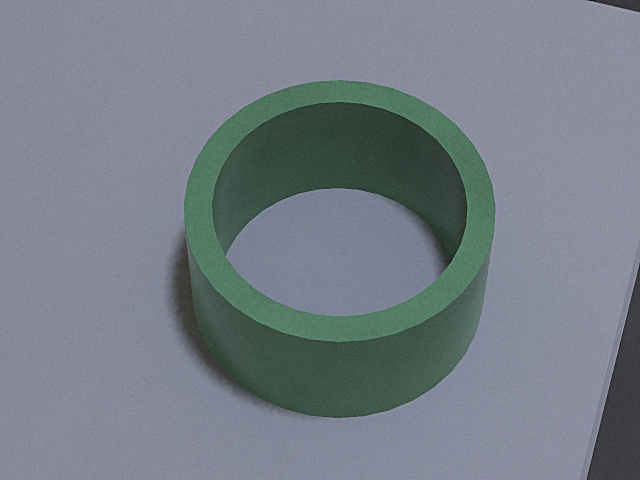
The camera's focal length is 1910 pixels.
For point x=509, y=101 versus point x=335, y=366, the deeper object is point x=509, y=101.
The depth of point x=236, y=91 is 26 inches.
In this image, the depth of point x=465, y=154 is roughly 23 inches.
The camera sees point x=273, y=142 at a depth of 23 inches.
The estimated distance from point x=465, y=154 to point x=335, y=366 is 3 inches.
